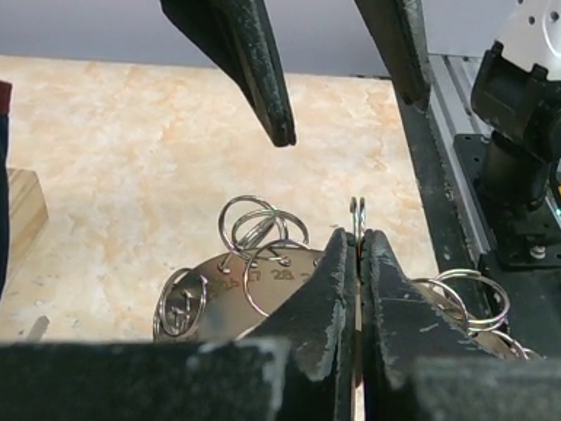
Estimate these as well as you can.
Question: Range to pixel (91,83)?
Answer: 680 millimeters

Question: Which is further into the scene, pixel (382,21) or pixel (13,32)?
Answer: pixel (13,32)

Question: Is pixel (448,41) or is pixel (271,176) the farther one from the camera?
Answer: pixel (448,41)

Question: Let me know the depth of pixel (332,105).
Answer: 665 millimeters

